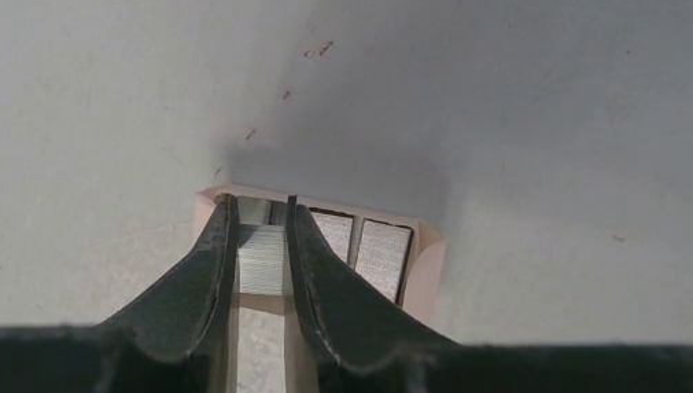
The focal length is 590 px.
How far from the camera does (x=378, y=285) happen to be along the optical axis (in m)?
0.17

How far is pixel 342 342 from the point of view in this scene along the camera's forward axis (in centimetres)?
7.2

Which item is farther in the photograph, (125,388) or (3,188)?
(3,188)

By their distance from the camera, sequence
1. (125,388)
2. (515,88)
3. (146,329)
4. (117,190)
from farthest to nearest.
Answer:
(117,190) → (515,88) → (146,329) → (125,388)

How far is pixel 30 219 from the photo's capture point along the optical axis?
18.2 cm

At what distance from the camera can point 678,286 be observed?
160mm

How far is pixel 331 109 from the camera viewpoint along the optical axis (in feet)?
0.51

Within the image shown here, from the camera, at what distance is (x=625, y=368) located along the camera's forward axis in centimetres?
3.6

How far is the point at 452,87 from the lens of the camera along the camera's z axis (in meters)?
0.15

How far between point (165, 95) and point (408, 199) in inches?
2.89

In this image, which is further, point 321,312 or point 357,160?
point 357,160

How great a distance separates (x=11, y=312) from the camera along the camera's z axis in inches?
7.74

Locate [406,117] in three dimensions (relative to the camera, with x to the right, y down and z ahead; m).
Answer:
(0.015, -0.021, 0.155)

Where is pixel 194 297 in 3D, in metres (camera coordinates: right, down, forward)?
(-0.023, 0.015, 0.088)

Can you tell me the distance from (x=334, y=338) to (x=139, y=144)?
116 millimetres

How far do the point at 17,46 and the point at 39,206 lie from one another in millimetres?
51

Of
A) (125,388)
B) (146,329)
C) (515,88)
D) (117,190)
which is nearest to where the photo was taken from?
(125,388)

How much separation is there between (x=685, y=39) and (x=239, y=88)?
0.11 meters

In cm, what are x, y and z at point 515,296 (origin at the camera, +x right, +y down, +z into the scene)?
(4.4, 2.6, 16.7)

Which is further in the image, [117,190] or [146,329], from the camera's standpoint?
[117,190]

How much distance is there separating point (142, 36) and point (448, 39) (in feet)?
0.27

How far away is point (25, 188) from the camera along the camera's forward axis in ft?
0.59

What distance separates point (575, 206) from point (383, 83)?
57mm
